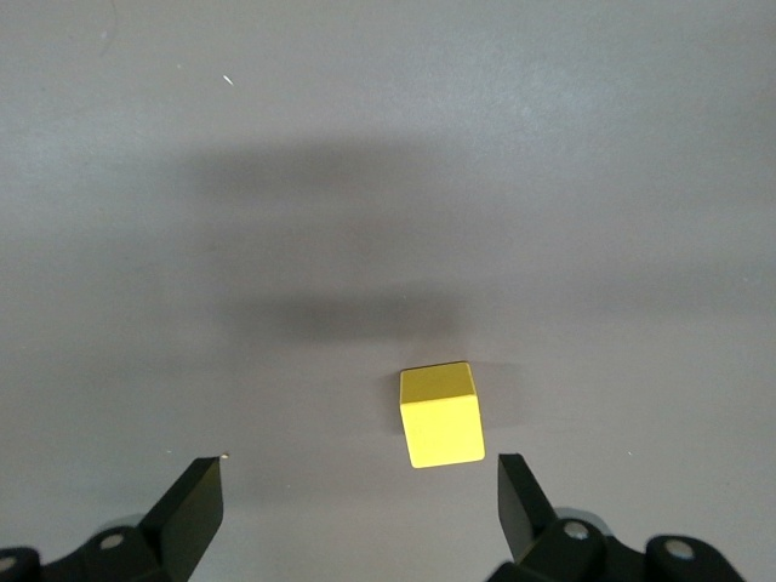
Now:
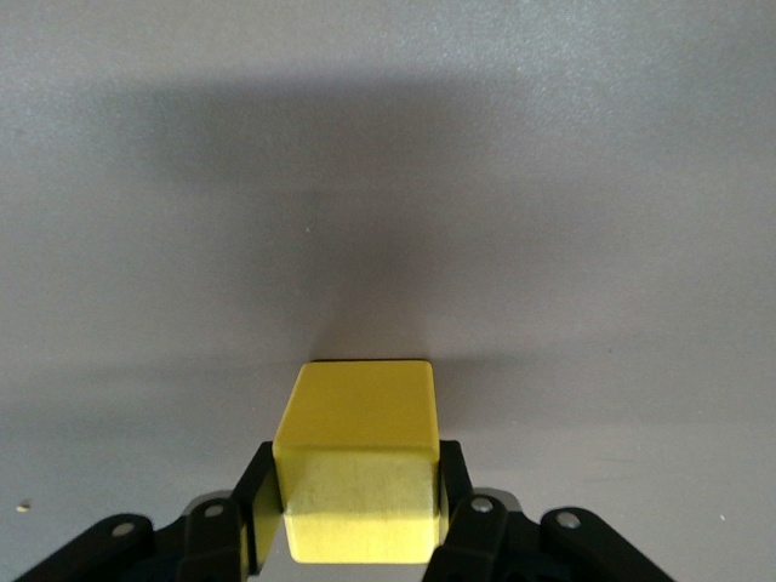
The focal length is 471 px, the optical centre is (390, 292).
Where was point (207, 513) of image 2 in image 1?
on the gripper
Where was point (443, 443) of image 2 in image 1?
on the gripper
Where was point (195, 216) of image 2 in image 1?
[351, 291]
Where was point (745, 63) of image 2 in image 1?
[610, 224]
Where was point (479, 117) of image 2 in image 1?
[492, 246]
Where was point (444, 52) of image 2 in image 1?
[475, 218]
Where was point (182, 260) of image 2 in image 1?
[341, 312]
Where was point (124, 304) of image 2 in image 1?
[307, 335]
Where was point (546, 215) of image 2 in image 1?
[525, 290]
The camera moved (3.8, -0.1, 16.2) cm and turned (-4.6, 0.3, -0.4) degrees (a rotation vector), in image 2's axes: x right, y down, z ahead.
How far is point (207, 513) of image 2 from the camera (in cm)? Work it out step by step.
Same point in image 1: it moves with the camera, so can't triangulate
Depth ~ 11.3 cm
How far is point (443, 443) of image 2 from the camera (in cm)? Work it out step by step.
Same point in image 1: it moves with the camera, so can't triangulate
Depth ~ 15.4 cm
